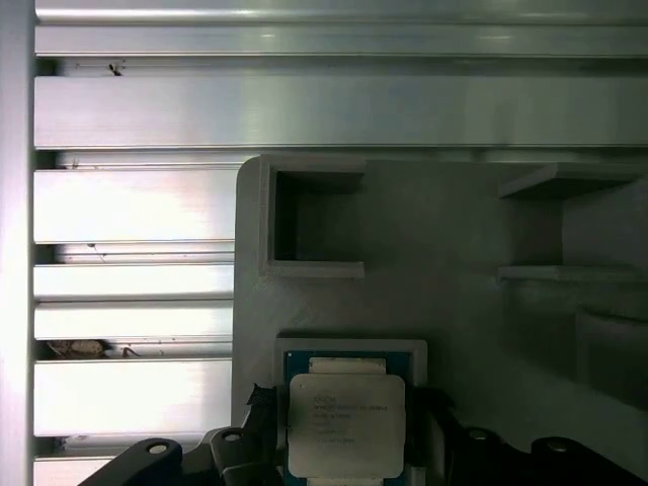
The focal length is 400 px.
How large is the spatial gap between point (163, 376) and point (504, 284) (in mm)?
146

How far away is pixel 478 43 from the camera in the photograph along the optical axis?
0.567 ft

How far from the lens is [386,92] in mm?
171

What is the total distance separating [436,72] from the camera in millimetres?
173

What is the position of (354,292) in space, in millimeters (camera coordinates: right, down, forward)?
(13, 17, 162)

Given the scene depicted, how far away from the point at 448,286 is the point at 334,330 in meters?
0.049

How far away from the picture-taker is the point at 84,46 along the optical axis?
169 millimetres

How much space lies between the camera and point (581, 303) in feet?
0.540

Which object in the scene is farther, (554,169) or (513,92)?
(513,92)

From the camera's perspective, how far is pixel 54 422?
16.4 cm

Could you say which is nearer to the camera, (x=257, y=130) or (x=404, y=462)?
(x=404, y=462)

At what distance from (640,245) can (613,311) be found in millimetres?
51

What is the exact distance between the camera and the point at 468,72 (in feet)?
0.569

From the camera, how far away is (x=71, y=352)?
16.9 cm

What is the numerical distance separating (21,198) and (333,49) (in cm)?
14.6

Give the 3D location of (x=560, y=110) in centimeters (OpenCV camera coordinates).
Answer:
(10.3, -6.0, 17.2)

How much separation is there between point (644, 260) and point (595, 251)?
20mm

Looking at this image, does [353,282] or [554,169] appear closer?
[554,169]

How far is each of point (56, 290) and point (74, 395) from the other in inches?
1.75

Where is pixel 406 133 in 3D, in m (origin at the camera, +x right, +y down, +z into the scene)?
(0.036, -0.049, 0.171)

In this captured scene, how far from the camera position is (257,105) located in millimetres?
169
